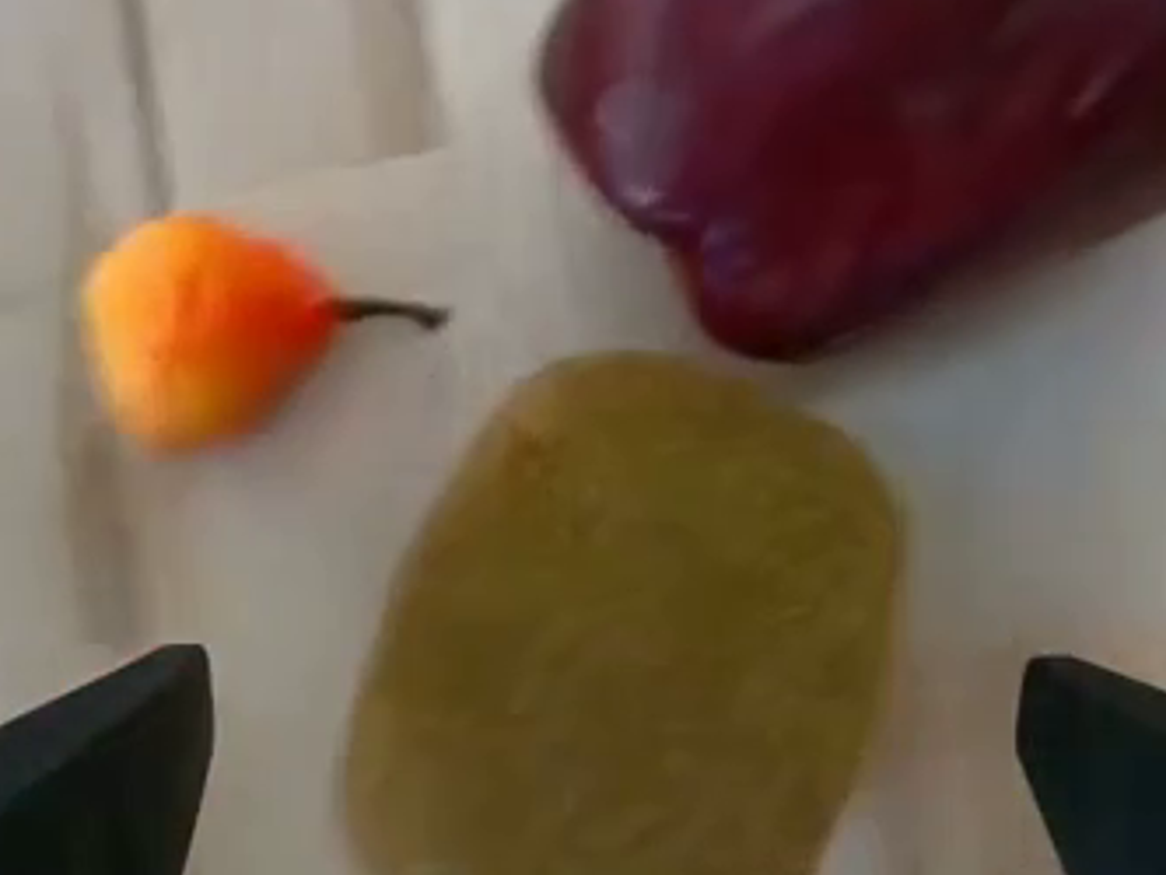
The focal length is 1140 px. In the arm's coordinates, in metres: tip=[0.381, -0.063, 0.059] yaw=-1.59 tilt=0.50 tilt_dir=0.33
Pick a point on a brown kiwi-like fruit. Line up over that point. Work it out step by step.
Brown kiwi-like fruit: pixel (621, 673)
Spot straight below the gripper: (624, 696)
Gap right in the image ≈ 0.000 m
Gap up in the image ≈ 0.002 m
Image right, in the arm's axes = (cos(yaw), sin(yaw)) = (cos(-1.59), sin(-1.59)) = (-0.019, -1.000)
Image up, in the arm's axes = (-sin(yaw), cos(yaw)) = (1.000, -0.019)
Move = gap right × image right + gap up × image up = 0.000 × (-0.019, -1.000) + 0.002 × (1.000, -0.019) = (0.002, 0.000) m
New position = tip + move = (0.381, -0.063) + (0.002, 0.000) = (0.383, -0.063) m
Distance to move = √(0.002² + 0.000²) = 0.002 m
Lined up to begin with (within 0.02 m)? 0.002 < 0.02, so yes
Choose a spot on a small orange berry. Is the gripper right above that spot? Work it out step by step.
Small orange berry: pixel (201, 323)
Spot straight below the gripper: (624, 696)
Gap right in the image ≈ -0.055 m
Gap up in the image ≈ 0.045 m
Image right, in the arm's axes = (cos(yaw), sin(yaw)) = (cos(-1.59), sin(-1.59)) = (-0.019, -1.000)
Image up, in the arm's axes = (-sin(yaw), cos(yaw)) = (1.000, -0.019)
Move = gap right × image right + gap up × image up = -0.055 × (-0.019, -1.000) + 0.045 × (1.000, -0.019) = (0.046, 0.054) m
New position = tip + move = (0.381, -0.063) + (0.046, 0.054) = (0.427, -0.009) m
Distance to move = √(0.046² + 0.054²) = 0.071 m
Lined up (within 0.02 m)? 0.071 ≥ 0.02, so no
